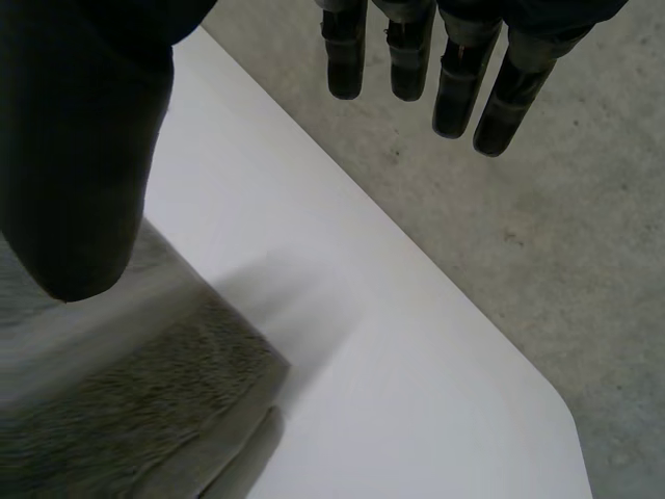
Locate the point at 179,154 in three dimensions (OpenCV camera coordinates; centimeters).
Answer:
(-14.0, -8.6, 38.3)

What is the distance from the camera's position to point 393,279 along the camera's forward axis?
0.50 metres

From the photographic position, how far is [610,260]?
0.54 metres

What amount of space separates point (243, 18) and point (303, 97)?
0.17 m

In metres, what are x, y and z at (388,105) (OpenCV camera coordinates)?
(0.087, -0.207, 0.603)

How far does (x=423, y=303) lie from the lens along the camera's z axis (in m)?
0.51

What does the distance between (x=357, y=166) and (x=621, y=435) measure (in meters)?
0.55

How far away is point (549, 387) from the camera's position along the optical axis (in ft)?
1.93

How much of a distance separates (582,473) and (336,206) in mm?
429

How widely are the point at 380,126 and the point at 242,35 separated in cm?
28.0

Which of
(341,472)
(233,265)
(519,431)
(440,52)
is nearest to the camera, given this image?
(341,472)

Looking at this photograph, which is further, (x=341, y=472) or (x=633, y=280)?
(x=633, y=280)

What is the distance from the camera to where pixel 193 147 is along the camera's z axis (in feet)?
1.33

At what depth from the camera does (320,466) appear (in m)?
0.26

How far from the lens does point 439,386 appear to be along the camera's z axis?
411mm

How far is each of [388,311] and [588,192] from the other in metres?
0.32

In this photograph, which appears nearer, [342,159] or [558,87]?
[558,87]

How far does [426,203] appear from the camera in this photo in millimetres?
613

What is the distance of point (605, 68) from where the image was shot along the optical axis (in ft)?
1.61

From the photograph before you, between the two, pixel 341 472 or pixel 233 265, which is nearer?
pixel 341 472

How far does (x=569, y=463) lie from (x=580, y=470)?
0.02 meters

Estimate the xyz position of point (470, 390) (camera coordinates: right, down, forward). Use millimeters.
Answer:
(154, 157, 443)

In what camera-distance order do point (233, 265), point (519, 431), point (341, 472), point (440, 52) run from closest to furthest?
point (341, 472)
point (233, 265)
point (519, 431)
point (440, 52)
